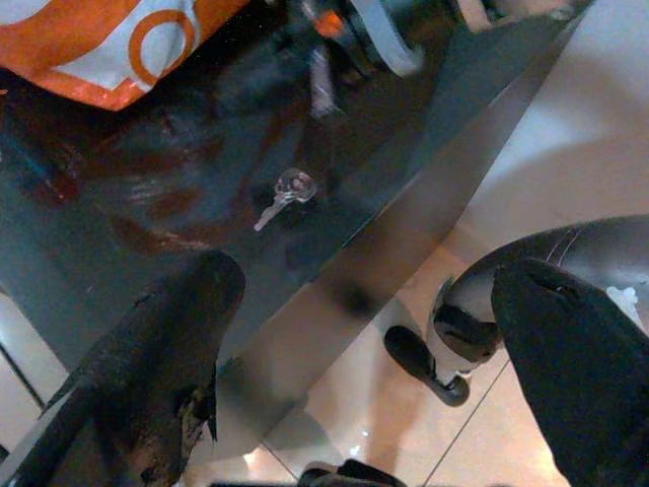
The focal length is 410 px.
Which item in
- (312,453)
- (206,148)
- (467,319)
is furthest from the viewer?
(312,453)

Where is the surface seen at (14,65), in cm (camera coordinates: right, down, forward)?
(-21.4, -12.2, 26.9)

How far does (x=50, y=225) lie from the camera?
0.854 ft

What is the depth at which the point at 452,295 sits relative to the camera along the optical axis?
19.60 inches

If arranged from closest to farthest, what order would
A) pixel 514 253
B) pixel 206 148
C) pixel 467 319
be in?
pixel 206 148
pixel 514 253
pixel 467 319

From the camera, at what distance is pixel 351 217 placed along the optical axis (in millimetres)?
263

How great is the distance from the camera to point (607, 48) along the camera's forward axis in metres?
0.454

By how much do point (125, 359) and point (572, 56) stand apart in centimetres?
58.6

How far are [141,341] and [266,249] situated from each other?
0.619 feet

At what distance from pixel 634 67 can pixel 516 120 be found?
13.3 centimetres

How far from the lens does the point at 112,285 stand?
0.244 meters

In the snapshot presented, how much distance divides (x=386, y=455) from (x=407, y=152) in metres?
0.606

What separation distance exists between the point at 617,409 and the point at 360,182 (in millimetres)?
222

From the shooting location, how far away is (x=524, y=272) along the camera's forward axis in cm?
9.1

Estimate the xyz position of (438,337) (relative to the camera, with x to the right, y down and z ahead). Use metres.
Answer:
(0.139, 0.119, 0.521)

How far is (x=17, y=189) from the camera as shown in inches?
10.66

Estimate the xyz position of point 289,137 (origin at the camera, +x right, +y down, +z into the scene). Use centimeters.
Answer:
(-2.9, -7.6, 28.8)

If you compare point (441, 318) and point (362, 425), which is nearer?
point (441, 318)

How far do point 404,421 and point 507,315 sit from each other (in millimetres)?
708

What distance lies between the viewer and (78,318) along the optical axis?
0.771ft

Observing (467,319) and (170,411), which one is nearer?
(170,411)

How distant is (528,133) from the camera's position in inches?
23.23
